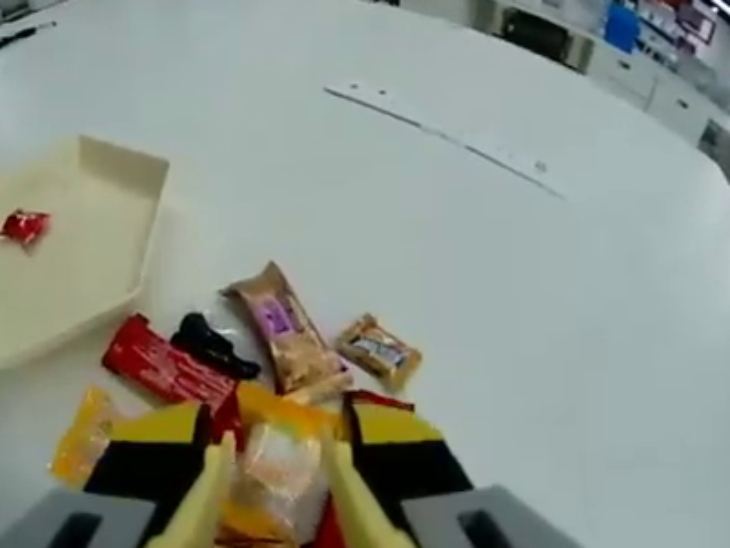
### distance from camera to the tray at 42,270? Tell me briefly.
Depth: 0.186 m.

### distance from camera to the orange packet at 275,463? Tell me briefly.
Depth: 0.138 m.

### distance from camera to pixel 390,93? Tell me briefly.
Depth: 0.421 m.

### distance from camera to pixel 408,345? Tell me briefly.
Depth: 0.213 m.

### distance from camera to pixel 71,10? Tell me briefly.
Depth: 0.800 m.

